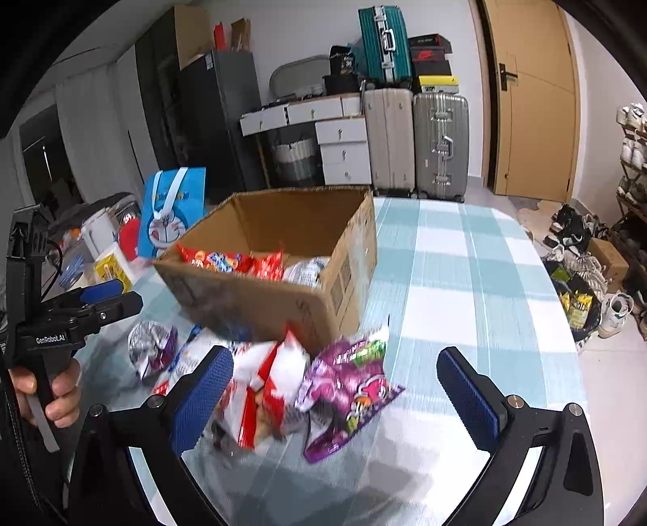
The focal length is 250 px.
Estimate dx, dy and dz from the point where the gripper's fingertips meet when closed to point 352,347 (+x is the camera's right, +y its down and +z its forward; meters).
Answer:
(0.012, 0.012, 0.043)

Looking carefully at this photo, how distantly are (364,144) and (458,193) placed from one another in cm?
77.0

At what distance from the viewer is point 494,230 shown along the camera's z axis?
15.12 inches

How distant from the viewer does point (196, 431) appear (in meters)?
0.063

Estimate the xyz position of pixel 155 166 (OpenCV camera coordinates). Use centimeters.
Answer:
(-227.5, -142.8, 229.2)

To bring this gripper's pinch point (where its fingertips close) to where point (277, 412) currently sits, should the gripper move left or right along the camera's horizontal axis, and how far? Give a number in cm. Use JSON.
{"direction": "left", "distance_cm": 4.0}

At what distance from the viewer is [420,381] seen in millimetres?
204

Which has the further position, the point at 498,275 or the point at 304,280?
the point at 498,275

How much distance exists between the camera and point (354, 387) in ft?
0.547

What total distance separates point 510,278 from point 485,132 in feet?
6.757

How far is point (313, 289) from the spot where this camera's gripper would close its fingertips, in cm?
4.1

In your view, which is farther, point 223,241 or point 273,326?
point 223,241

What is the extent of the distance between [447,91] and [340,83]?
2.461ft

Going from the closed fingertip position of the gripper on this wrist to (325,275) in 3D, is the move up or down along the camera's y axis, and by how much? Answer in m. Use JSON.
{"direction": "up", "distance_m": 0.039}

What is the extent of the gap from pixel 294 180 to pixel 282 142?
37.4 cm

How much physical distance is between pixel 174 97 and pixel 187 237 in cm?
272.5

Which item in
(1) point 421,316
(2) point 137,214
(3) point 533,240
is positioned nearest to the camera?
(1) point 421,316

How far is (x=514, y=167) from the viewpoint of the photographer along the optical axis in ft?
4.957

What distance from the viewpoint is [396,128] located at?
56.06 inches

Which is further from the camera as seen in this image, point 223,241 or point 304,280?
point 223,241

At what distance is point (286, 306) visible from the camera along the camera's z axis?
0.171 meters

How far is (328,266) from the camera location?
16.7cm

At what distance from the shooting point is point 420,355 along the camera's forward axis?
0.742 ft

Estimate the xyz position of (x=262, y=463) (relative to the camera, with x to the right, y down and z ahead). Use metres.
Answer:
(-0.060, 0.152, 0.158)

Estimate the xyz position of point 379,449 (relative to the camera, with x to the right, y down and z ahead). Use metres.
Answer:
(0.035, 0.135, 0.162)

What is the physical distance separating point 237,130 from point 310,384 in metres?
2.312

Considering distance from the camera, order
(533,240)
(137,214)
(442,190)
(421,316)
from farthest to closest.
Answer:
(442,190) → (533,240) → (137,214) → (421,316)
